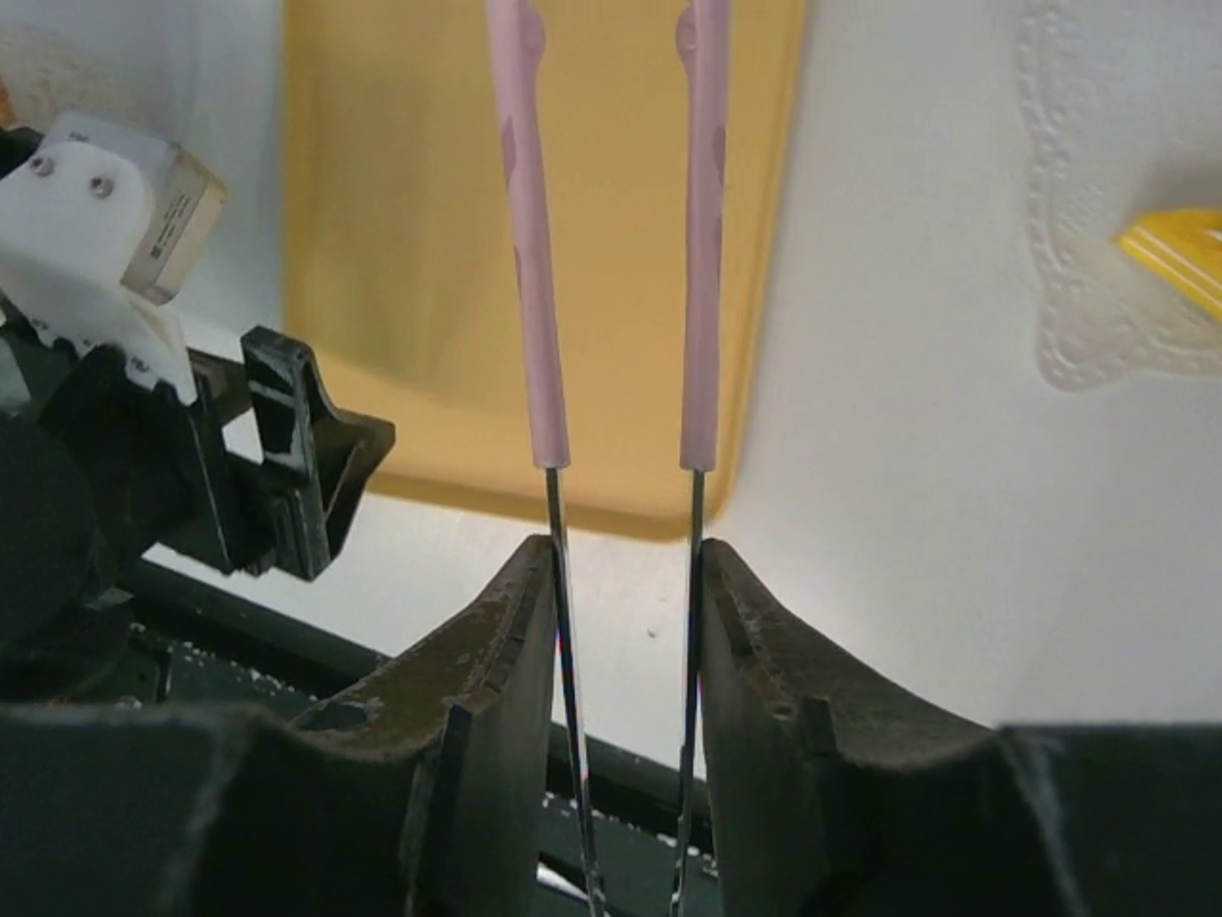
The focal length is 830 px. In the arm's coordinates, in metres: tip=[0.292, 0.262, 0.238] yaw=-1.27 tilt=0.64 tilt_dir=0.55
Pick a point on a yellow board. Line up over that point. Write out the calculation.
Yellow board: pixel (398, 249)
Where the gripper would land: (724, 358)
Gap right in the picture ≈ -0.153 m
Gap up in the picture ≈ 0.045 m
Picture right, in the arm's axes = (cos(yaw), sin(yaw)) = (cos(-1.27), sin(-1.27)) = (0.296, -0.955)
Picture up, in the arm's axes = (-sin(yaw), cos(yaw)) = (0.955, 0.296)
Move = gap right · picture right + gap up · picture up = -0.153 · (0.296, -0.955) + 0.045 · (0.955, 0.296) = (-0.002, 0.159) m
Target = tip + move = (0.292, 0.262) + (-0.002, 0.159) = (0.290, 0.421) m
Distance to move = √((-0.002)² + 0.159²) = 0.159 m
Lined up already (within 0.02 m)? 0.159 ≥ 0.02, so no
